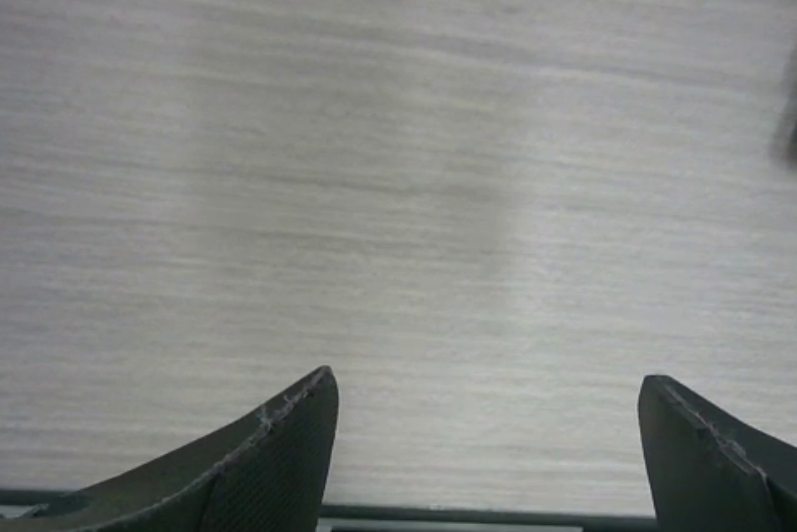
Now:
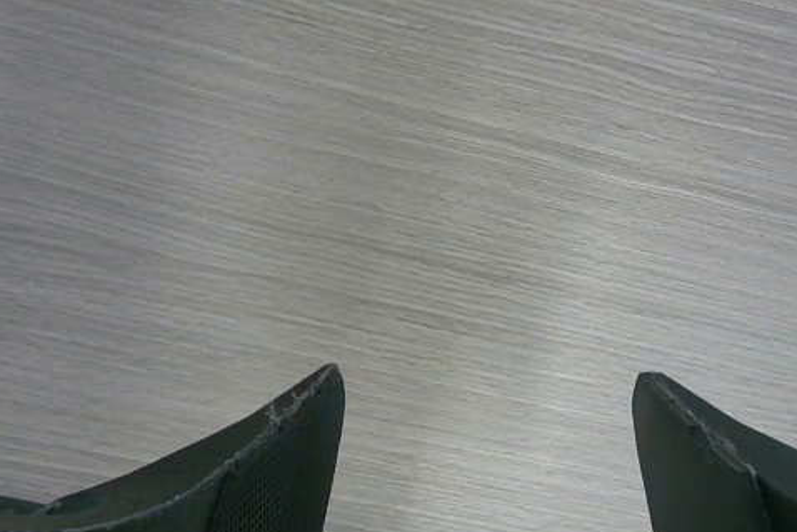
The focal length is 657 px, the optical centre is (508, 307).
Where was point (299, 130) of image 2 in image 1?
[158, 56]
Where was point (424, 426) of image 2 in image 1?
[350, 353]
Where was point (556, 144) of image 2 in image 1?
[443, 39]
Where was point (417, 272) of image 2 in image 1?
[316, 197]
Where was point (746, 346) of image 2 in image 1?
[666, 230]
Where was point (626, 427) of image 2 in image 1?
[554, 328]
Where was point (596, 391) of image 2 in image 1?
[520, 295]
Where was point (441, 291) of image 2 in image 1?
[344, 213]
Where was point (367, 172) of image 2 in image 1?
[243, 95]
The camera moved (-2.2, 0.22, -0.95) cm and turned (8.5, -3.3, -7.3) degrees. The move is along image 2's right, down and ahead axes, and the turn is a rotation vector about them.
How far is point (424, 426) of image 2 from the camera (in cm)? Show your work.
Same point in image 1: (350, 353)
Lens distortion: small
With the camera's turn undone = (350, 353) rotated by (-8.5, 3.3, 7.3) degrees = (376, 433)
Parallax in x = 376 - 424 = -48 px
Pixels from centre = 376 - 508 = -132 px
Depth = (focal length * move right - pixels from centre * move ahead) / parallax = (657 * (-2.2) - (-132) * (-0.95)) / (-48) = (-1445.4 - 125.4) / (-48) = -1570.8 / (-48) = 32.7 cm
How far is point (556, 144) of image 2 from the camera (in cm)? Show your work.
Same point in image 1: (443, 39)
Lens distortion: small
With the camera's turn undone = (443, 39) rotated by (-8.5, 3.3, 7.3) degrees = (510, 144)
Parallax in x = 510 - 556 = -46 px
Pixels from centre = 510 - 508 = 2 px
Depth = (focal length * move right - pixels from centre * move ahead) / parallax = (657 * (-2.2) - 2 * (-0.95)) / (-46) = (-1445.4 - (-1.9)) / (-46) = -1443.5 / (-46) = 31.4 cm
